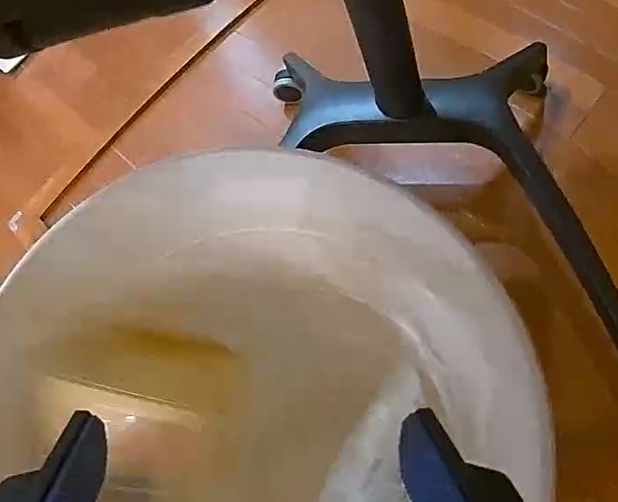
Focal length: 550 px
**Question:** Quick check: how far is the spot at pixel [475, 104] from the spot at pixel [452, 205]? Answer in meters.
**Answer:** The Euclidean distance from the spot at pixel [475, 104] to the spot at pixel [452, 205] measures 0.196m.

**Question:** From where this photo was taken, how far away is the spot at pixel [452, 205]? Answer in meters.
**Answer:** From the viewpoint of this photo, the spot at pixel [452, 205] is 0.802m away.

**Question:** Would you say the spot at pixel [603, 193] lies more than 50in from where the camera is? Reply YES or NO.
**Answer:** NO

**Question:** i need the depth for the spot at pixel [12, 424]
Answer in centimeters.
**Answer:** In camera coordinates, the spot at pixel [12, 424] has a depth of 22.9cm.

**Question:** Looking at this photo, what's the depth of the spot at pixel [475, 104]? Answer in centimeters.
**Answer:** Measured from the camera, the spot at pixel [475, 104] is 64.1cm away.

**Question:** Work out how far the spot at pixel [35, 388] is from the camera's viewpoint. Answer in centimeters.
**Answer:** In this image, the depth of the spot at pixel [35, 388] is roughly 24.1cm.

